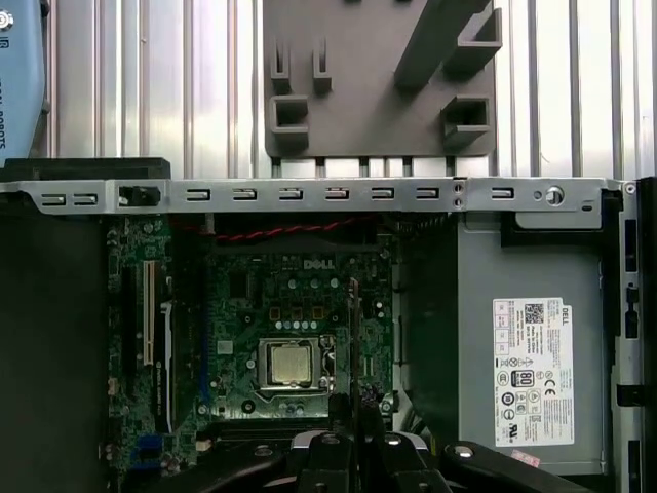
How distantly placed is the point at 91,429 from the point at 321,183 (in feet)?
0.94

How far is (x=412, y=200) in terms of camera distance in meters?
0.20

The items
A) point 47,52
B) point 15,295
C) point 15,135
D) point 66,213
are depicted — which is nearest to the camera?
point 66,213

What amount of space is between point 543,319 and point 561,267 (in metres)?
0.03

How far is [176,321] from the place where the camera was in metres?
0.28

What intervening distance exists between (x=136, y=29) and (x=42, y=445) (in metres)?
0.34

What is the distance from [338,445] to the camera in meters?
0.11

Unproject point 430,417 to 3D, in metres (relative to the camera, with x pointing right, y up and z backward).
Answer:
(0.068, -0.108, -0.265)

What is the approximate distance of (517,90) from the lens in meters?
0.37

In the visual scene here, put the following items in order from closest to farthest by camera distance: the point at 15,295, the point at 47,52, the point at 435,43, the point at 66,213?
the point at 66,213 → the point at 15,295 → the point at 435,43 → the point at 47,52

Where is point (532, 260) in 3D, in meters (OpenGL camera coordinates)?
(0.108, -0.004, -0.213)

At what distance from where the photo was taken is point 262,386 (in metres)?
0.35

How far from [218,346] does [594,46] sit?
1.435 ft

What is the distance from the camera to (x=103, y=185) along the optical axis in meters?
0.19

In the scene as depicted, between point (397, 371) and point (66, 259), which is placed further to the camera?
point (397, 371)

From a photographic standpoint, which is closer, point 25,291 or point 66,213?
point 66,213

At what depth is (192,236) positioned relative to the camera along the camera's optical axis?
1.035ft

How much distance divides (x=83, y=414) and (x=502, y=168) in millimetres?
407

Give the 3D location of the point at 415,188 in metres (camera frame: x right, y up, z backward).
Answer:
(0.043, 0.031, -0.197)

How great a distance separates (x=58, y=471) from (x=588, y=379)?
13.66 inches

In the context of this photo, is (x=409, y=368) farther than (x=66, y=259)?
Yes

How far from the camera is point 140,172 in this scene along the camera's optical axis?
0.737ft

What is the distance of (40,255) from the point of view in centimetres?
27.0
